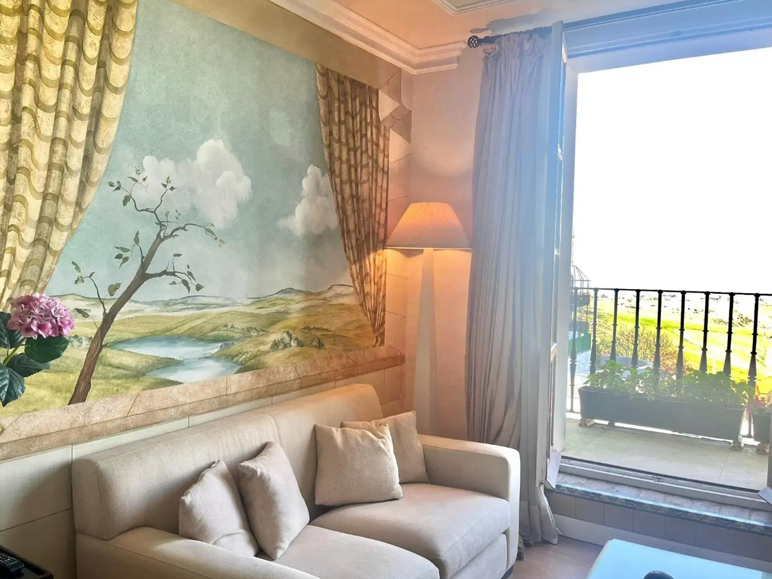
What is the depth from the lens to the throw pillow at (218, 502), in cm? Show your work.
Edges: (220, 460), (220, 547)
Physical size across the view ≈ 30.7 cm
Apparent size = 547 - 460 = 87 px
Focal length ≈ 660 px
Distance from the camera = focal length × physical size / apparent size = 660 × 30.7 / 87 = 232.9 cm
